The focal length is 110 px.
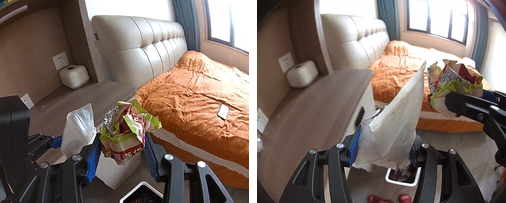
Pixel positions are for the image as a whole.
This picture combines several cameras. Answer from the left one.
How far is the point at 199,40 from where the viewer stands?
1.519m

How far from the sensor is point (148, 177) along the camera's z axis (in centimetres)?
78.8

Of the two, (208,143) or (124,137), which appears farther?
(208,143)

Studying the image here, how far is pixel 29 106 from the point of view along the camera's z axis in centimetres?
45.5

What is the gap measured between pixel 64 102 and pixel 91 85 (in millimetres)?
149

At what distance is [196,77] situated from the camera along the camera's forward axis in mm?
963

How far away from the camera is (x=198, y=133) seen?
52.9 cm

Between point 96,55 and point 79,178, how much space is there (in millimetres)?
494

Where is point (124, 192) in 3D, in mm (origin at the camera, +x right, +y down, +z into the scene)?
(4, 738, 704)

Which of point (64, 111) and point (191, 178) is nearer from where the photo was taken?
point (191, 178)

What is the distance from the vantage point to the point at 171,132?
2.056 ft

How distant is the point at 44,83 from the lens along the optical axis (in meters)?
0.505

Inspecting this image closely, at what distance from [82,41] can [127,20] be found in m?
0.422

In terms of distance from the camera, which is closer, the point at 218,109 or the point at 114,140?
the point at 114,140

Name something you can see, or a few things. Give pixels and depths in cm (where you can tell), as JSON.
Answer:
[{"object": "white trash bin", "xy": [129, 194], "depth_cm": 48.8}, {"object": "orange cover", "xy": [205, 97], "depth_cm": 71.7}, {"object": "phone", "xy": [223, 111]}]

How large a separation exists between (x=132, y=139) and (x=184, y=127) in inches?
24.05

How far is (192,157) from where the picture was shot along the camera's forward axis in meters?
0.589

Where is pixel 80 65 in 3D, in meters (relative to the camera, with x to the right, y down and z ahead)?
(-0.213, -0.178, 0.509)
